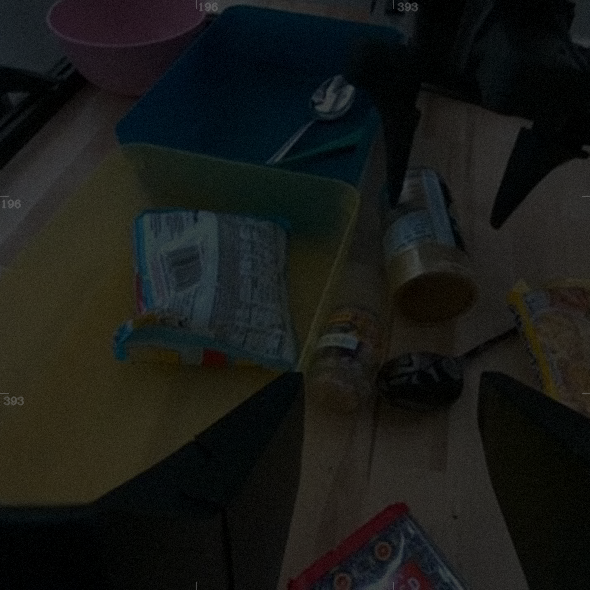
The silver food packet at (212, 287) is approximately 95 mm in width.
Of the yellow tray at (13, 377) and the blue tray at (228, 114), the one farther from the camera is the blue tray.
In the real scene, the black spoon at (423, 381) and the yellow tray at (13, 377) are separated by 254 mm, point to point.
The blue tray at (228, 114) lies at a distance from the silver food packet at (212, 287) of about 288 mm.
